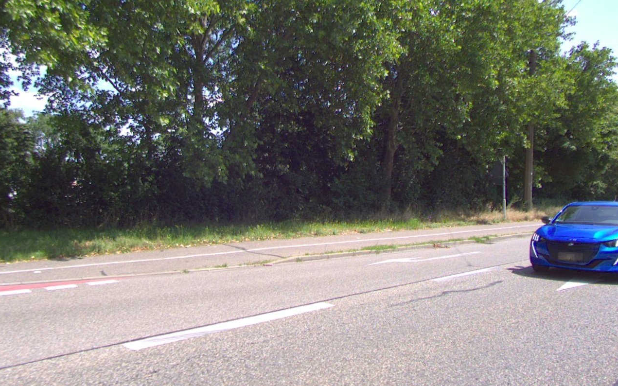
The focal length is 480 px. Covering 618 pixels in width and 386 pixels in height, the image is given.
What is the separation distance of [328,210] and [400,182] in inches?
309

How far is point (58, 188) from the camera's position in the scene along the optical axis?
51.4 ft

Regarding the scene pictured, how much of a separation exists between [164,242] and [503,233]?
1359 centimetres

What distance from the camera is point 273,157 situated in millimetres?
23437

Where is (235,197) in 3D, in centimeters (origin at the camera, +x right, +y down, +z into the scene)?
(-313, 19, 2023)

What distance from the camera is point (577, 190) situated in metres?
45.2

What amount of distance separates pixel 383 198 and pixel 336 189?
2.95 metres

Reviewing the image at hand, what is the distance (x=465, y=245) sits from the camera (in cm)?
1593

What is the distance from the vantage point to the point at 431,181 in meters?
33.2

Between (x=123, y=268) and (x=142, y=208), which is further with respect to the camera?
(x=142, y=208)

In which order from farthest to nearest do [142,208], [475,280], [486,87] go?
[486,87] > [142,208] > [475,280]

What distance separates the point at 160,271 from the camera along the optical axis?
927 cm

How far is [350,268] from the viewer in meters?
10.3

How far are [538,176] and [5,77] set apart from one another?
32.6m

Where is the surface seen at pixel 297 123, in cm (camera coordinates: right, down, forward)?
(-69, -369, 2682)

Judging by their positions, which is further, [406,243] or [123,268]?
[406,243]

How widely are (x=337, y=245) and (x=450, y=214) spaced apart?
45.5 feet

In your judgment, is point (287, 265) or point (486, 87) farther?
point (486, 87)

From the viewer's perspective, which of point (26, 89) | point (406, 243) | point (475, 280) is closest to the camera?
point (475, 280)

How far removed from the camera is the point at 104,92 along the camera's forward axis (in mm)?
22735

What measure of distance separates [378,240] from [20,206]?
466 inches

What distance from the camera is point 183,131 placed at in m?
13.9

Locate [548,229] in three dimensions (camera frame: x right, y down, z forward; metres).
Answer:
(4.70, 0.71, 10.33)
